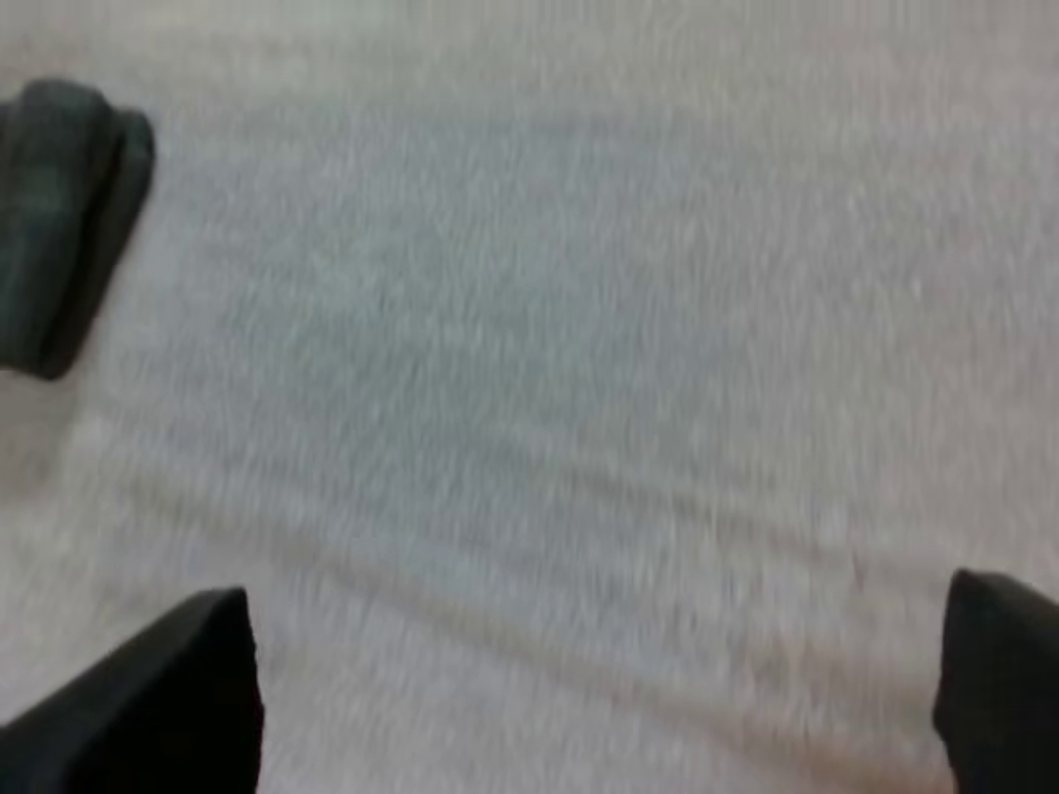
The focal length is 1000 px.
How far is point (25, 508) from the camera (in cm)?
52.1
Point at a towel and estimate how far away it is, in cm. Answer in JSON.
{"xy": [58, 209], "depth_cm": 52.8}
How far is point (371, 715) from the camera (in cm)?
42.5
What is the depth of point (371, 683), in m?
0.431
